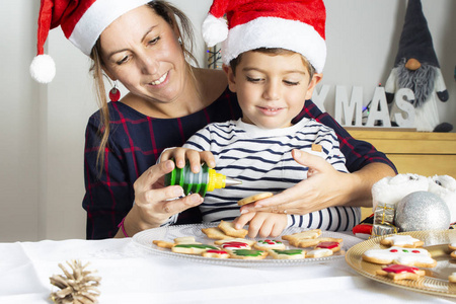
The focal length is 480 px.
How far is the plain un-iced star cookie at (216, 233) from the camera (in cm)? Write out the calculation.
Endpoints: (201, 230), (232, 238)
Actual size ≈ 5.7 cm
Size in the image = √((232 - 201)² + (238 - 230)²) = 32 px
Depth = focal length × actual size / size in the image = 480 × 5.7 / 32 = 85.5 cm
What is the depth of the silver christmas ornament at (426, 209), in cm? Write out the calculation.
Endpoints: (395, 212), (450, 212)
Actual size ≈ 9.9 cm
Size in the image = 450 - 395 = 55 px
Depth = focal length × actual size / size in the image = 480 × 9.9 / 55 = 86.4 cm
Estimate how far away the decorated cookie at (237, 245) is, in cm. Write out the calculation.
Endpoints: (220, 247), (250, 245)
Actual size ≈ 4.7 cm
Size in the image = √((250 - 220)² + (247 - 245)²) = 30 px
Depth = focal length × actual size / size in the image = 480 × 4.7 / 30 = 75.2 cm
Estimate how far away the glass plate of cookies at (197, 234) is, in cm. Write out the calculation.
Endpoints: (131, 238), (346, 249)
Actual size ≈ 34.8 cm
Size in the image = √((346 - 131)² + (249 - 238)²) = 215 px
Depth = focal length × actual size / size in the image = 480 × 34.8 / 215 = 77.7 cm
